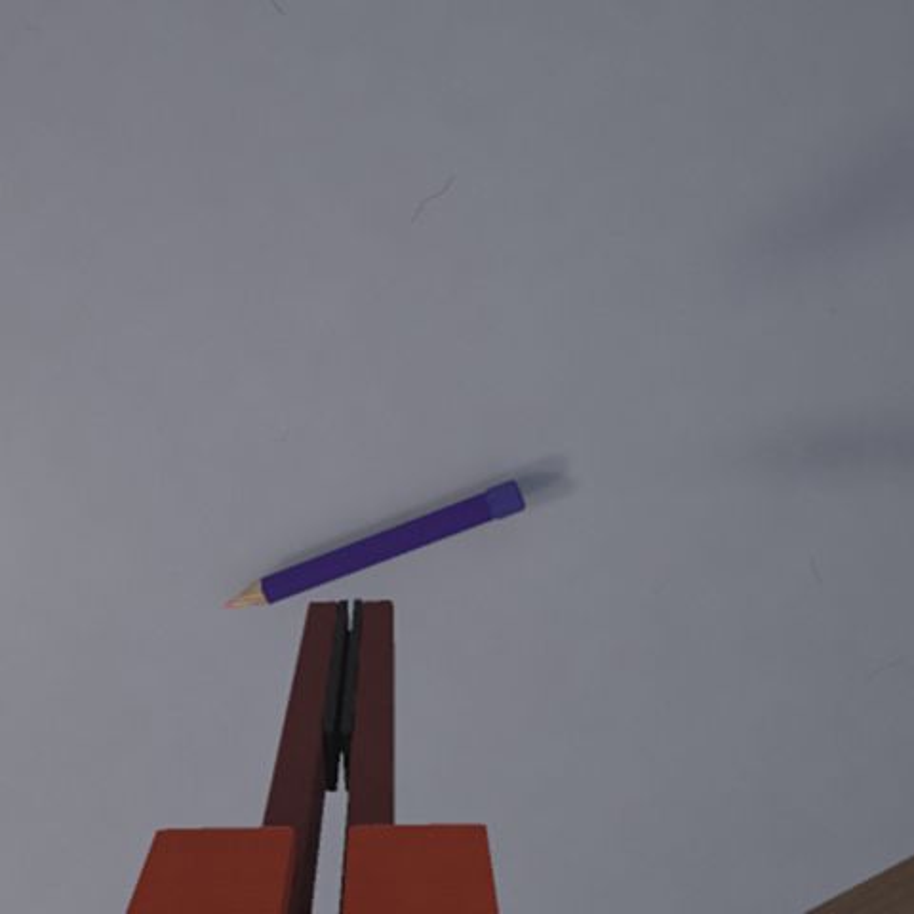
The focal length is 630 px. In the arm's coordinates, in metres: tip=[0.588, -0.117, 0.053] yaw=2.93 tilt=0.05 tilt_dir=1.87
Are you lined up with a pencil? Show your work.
Pencil: pixel (385, 545)
Going straight down, the gripper lands at: (360, 480)
Offset right in the image ≈ 0.007 m
Offset up in the image ≈ -0.017 m
Image right, in the arm's axes = (cos(yaw), sin(yaw)) = (cos(2.93), sin(2.93)) = (-0.978, 0.210)
Image up, in the arm's axes = (-sin(yaw), cos(yaw)) = (-0.210, -0.978)
Move = offset right × image right + offset up × image up = 0.007 × (-0.978, 0.210) + (-0.017) × (-0.210, -0.978) = (-0.003, 0.018) m
New position = tip + move = (0.588, -0.117) + (-0.003, 0.018) = (0.585, -0.099) m
Distance to move = √((-0.003)² + 0.018²) = 0.018 m
Lined up (within 0.02 m)? 0.018 < 0.02, so yes
